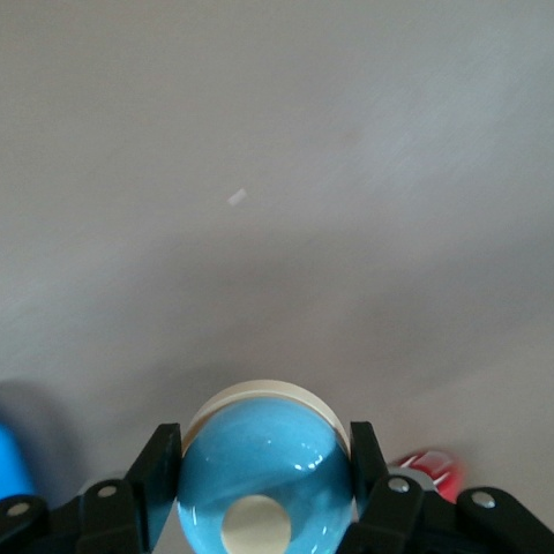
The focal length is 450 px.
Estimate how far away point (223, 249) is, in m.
0.252
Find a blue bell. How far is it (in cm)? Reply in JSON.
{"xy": [261, 473], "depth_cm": 12.5}
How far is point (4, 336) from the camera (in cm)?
26.6
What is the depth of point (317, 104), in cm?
23.8
